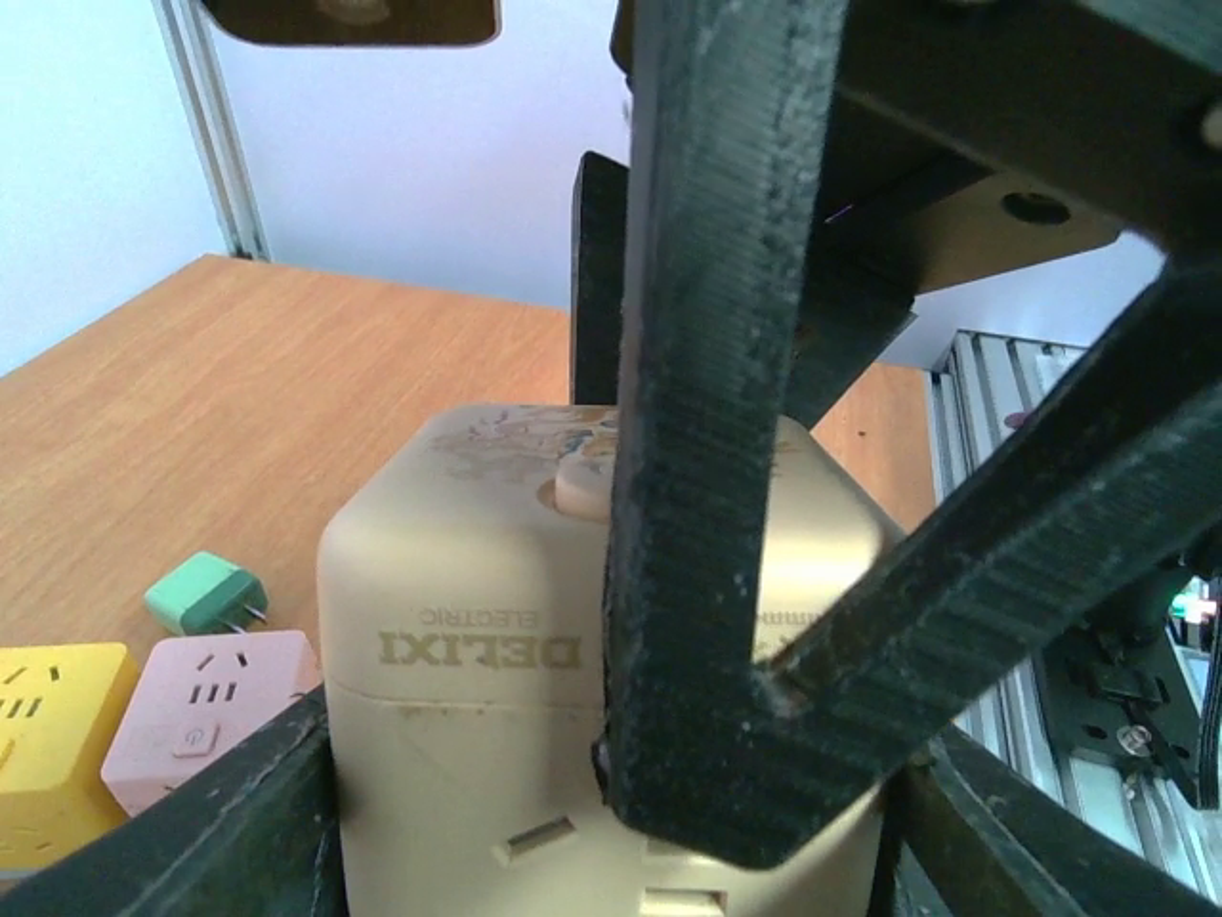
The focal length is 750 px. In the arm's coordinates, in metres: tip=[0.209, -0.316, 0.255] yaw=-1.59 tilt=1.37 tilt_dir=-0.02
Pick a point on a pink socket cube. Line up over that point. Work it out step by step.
Pink socket cube: pixel (210, 688)
Where the gripper would land: (609, 717)
Gap right in the image ≈ -0.147 m
Gap up in the image ≈ 0.108 m
Image right, in the arm's axes = (cos(yaw), sin(yaw)) = (cos(-1.59), sin(-1.59)) = (-0.019, -1.000)
Image up, in the arm's axes = (-sin(yaw), cos(yaw)) = (1.000, -0.019)
Move = gap right × image right + gap up × image up = -0.147 × (-0.019, -1.000) + 0.108 × (1.000, -0.019) = (0.111, 0.145) m
New position = tip + move = (0.209, -0.316) + (0.111, 0.145) = (0.320, -0.171) m
Distance to move = √(0.111² + 0.145²) = 0.183 m
Lined up before moving (within 0.02 m)? 0.183 ≥ 0.02, so no
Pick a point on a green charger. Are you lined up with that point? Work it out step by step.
Green charger: pixel (205, 597)
Where the gripper would land: (609, 717)
Gap right in the image ≈ -0.208 m
Gap up in the image ≈ 0.200 m
Image right, in the arm's axes = (cos(yaw), sin(yaw)) = (cos(-1.59), sin(-1.59)) = (-0.019, -1.000)
Image up, in the arm's axes = (-sin(yaw), cos(yaw)) = (1.000, -0.019)
Move = gap right × image right + gap up × image up = -0.208 × (-0.019, -1.000) + 0.200 × (1.000, -0.019) = (0.204, 0.204) m
New position = tip + move = (0.209, -0.316) + (0.204, 0.204) = (0.413, -0.112) m
Distance to move = √(0.204² + 0.204²) = 0.288 m
Lined up (within 0.02 m)? 0.288 ≥ 0.02, so no
